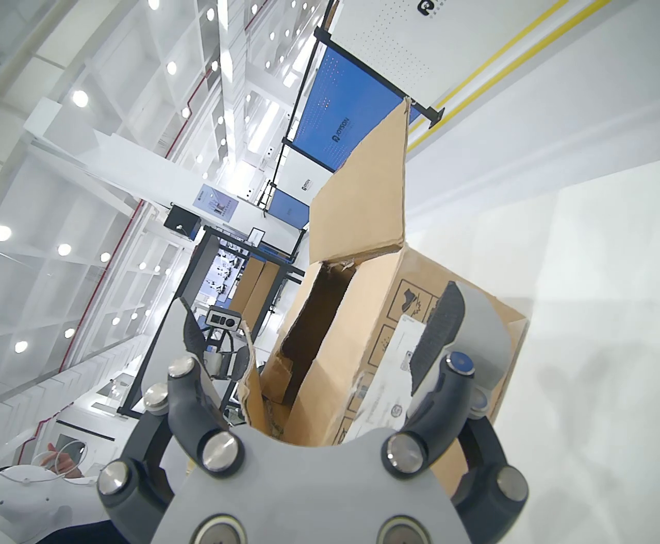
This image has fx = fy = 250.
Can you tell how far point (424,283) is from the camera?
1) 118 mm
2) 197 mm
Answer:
2
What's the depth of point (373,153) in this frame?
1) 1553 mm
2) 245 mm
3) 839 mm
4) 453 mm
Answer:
2
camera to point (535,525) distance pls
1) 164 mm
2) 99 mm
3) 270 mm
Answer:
1
